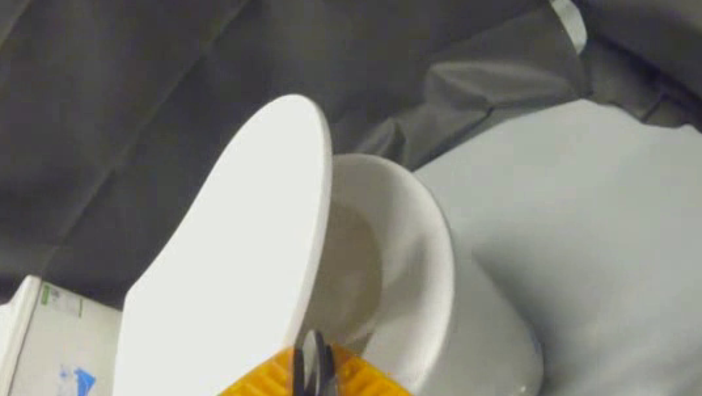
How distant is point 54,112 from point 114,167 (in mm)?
224

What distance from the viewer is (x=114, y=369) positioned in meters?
0.466

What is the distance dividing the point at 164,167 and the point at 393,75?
2.032 feet

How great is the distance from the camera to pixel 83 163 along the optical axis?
874 millimetres

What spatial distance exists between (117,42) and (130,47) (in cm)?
3.3

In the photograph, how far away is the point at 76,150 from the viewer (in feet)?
2.777

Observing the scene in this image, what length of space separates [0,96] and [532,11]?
1236 millimetres

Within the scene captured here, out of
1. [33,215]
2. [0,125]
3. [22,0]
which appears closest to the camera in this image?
[22,0]

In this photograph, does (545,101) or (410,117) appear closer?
(545,101)

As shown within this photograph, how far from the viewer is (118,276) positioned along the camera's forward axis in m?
1.128

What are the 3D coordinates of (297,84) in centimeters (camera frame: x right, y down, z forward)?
(-12.2, -30.6, 95.7)

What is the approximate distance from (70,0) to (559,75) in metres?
1.105

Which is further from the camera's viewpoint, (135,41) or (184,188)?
(184,188)

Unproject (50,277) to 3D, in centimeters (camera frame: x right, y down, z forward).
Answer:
(-91.2, 29.4, 103.4)

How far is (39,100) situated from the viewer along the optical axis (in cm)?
73.1

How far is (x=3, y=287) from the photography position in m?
0.972

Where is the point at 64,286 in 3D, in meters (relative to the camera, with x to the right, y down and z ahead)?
(-0.885, 0.332, 1.073)

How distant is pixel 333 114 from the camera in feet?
3.396

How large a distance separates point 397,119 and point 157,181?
0.644m

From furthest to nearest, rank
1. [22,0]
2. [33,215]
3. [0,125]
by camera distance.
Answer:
1. [33,215]
2. [0,125]
3. [22,0]

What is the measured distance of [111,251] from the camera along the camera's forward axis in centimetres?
106.6

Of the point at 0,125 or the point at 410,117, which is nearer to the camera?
the point at 0,125

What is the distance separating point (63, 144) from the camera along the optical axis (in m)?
0.823
